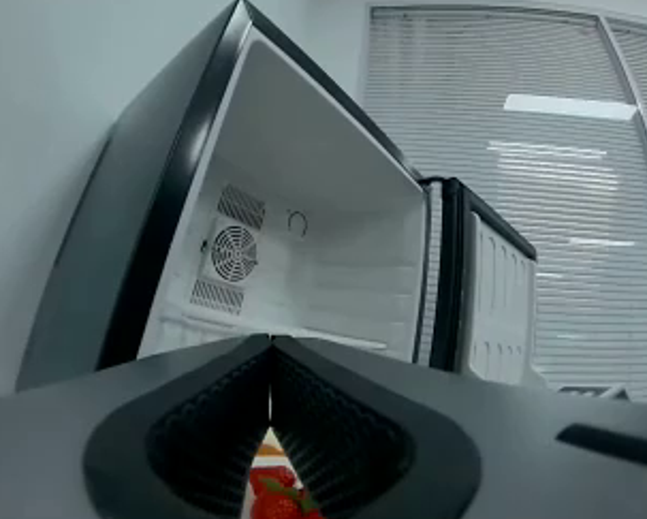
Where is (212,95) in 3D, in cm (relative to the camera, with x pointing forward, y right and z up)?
(20.1, -7.9, 11.7)

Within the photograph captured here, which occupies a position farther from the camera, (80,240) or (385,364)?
(80,240)

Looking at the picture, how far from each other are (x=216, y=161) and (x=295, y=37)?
0.98 metres

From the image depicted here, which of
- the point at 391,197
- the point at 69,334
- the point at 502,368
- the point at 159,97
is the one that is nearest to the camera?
the point at 69,334

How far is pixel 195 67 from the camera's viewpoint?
0.21 metres

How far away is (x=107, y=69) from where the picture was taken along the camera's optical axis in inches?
15.01

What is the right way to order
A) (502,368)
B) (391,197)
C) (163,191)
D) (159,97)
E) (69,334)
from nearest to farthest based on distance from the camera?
1. (163,191)
2. (69,334)
3. (159,97)
4. (391,197)
5. (502,368)

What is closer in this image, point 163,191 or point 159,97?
point 163,191

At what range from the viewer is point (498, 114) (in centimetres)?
107.7

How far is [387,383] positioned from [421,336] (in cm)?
42.0

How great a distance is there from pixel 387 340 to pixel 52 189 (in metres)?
0.52

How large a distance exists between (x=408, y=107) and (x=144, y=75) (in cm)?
97.9

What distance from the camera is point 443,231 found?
48.5cm

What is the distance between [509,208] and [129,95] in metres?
1.14

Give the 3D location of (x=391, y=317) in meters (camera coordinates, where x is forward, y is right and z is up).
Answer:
(0.486, 0.099, -0.085)

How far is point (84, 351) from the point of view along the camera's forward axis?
0.17 m

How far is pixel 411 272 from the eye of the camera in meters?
0.49

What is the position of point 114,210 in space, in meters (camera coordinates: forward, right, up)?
(0.224, -0.167, 0.033)

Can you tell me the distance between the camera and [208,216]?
431mm

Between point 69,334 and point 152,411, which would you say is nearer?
point 152,411

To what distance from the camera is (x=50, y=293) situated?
314 mm

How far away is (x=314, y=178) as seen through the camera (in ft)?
1.54

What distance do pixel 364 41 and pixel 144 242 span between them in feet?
4.50
